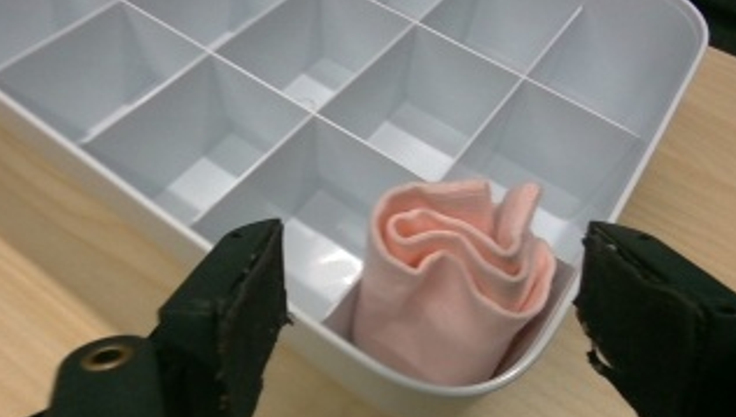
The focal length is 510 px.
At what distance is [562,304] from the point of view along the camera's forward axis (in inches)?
5.77

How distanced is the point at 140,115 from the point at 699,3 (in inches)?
71.95

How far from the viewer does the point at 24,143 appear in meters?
0.277

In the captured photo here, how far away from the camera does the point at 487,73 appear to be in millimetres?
250

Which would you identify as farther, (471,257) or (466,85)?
(466,85)

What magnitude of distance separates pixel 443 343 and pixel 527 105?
0.137 metres

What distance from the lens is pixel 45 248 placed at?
0.243 meters

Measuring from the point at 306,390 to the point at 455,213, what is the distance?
0.105 meters

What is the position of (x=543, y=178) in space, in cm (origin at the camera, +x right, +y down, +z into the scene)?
(9.4, -1.6, 26.7)

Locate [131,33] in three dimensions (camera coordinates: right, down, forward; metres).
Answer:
(-0.122, -0.090, 0.269)

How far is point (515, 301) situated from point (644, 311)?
7.4 cm

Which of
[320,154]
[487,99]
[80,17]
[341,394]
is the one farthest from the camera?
[80,17]

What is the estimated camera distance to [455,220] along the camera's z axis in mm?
156

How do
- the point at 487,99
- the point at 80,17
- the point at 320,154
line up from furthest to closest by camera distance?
the point at 80,17, the point at 487,99, the point at 320,154

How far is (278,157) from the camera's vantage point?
213 millimetres

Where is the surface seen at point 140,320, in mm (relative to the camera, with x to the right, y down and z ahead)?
(-99, 49, 224)

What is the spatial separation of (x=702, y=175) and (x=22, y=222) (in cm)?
36.2

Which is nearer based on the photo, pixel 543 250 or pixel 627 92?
pixel 543 250

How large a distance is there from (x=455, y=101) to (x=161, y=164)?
154mm

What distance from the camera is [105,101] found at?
0.901 ft

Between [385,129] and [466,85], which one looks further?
[385,129]

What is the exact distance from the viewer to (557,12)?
290 mm

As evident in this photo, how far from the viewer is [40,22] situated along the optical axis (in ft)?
0.944
